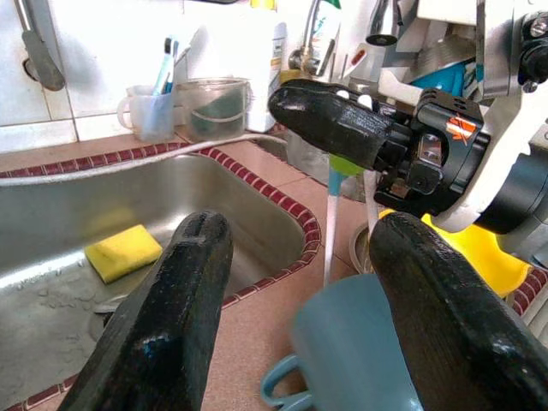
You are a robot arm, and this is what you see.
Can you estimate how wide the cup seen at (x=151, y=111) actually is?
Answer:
approx. 0.090m
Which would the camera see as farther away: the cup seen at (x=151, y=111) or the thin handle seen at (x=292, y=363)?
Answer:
the cup
